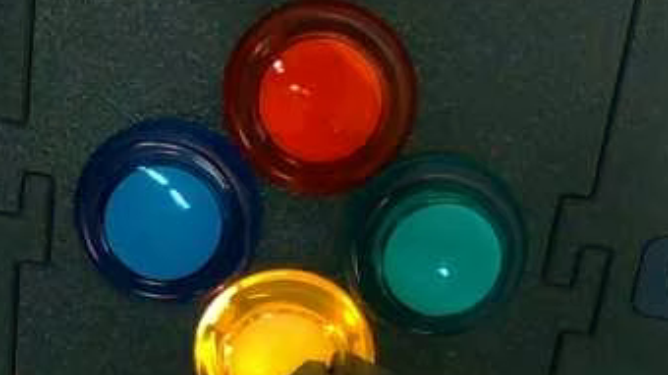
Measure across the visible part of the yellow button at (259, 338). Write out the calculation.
Actual size ≈ 3.1 cm
Edges: (195, 364), (356, 300)
Size in the image = √((356 - 195)² + (364 - 300)²) = 173 px
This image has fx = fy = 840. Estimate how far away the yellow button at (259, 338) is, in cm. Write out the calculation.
Depth = focal length × actual size / size in the image = 840 × 3.1 / 173 = 15.1 cm
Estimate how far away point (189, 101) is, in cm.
14.2
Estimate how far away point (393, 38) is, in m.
0.136
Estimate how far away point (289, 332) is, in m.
0.145
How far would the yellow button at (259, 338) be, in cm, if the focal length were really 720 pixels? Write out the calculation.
Depth = focal length × actual size / size in the image = 720 × 3.1 / 173 = 12.9 cm
